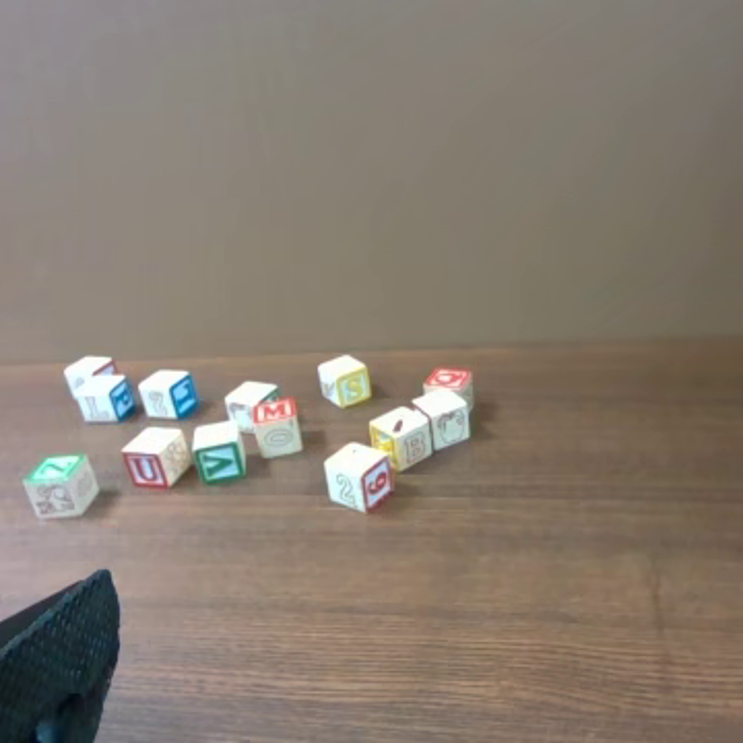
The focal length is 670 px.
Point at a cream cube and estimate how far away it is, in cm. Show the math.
Location: (358, 467)
Endpoints: (324, 466), (392, 488)
Span in the image = sqrt((392 - 324)**2 + (488 - 466)**2) = 71 px
Actual span ~ 4.6 cm
Distance from the camera = focal length * actual span / span in the image = 670 * 4.6 / 71 = 43.4 cm
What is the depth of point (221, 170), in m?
0.591
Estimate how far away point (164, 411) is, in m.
0.554
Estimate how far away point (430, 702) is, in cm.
29.4
